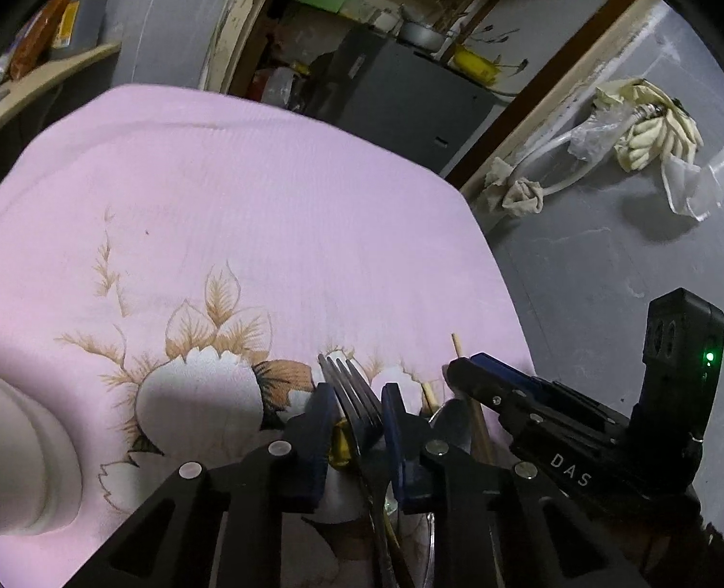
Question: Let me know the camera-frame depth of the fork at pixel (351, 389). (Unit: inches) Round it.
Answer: Its depth is about 5 inches.

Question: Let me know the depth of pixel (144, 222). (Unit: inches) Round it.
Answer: Its depth is about 5 inches.

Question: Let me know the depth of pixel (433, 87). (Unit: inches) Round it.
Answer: Its depth is about 31 inches.

